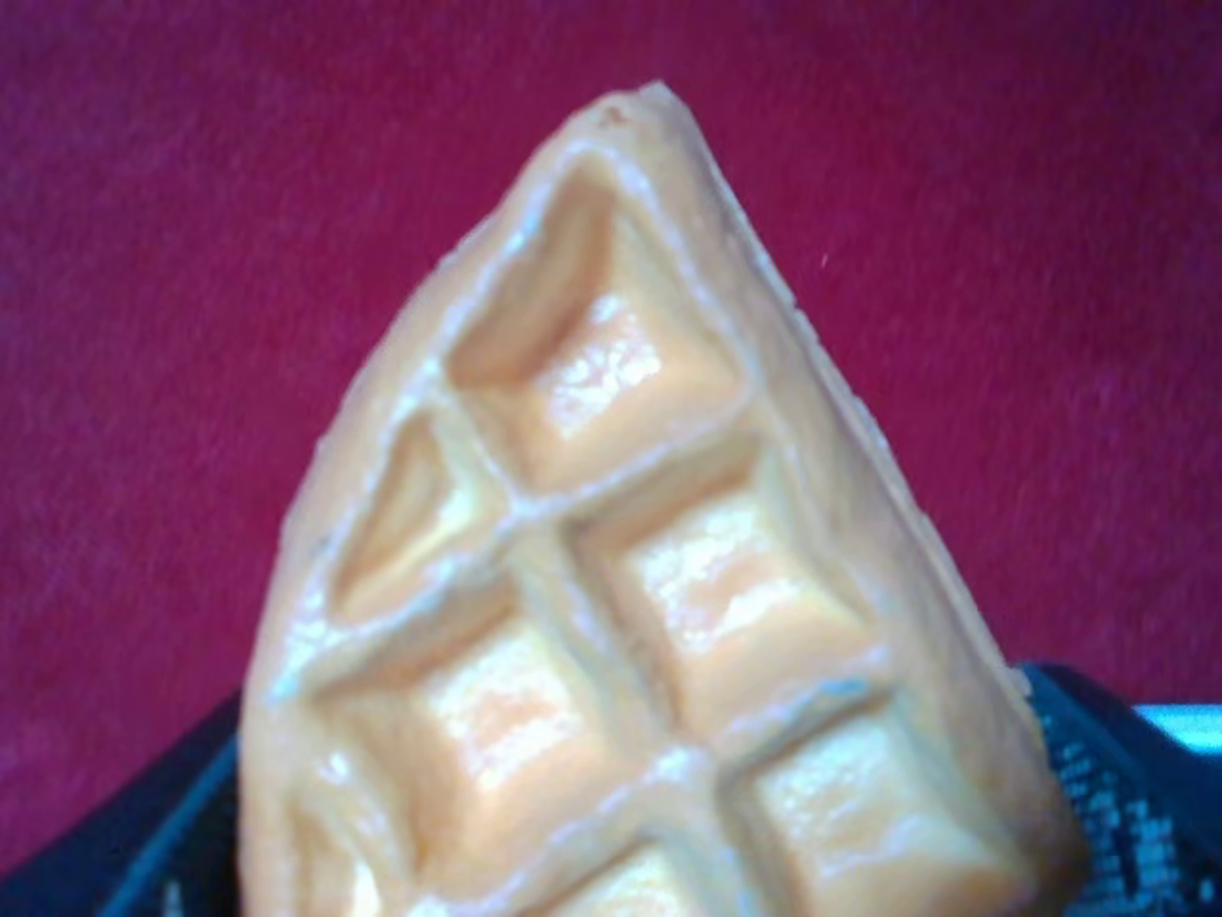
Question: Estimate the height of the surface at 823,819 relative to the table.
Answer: 7.5 inches.

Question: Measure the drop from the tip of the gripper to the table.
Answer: 6.1 inches.

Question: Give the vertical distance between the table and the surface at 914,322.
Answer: 0.0 inches.

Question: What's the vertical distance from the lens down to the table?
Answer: 10.7 inches.

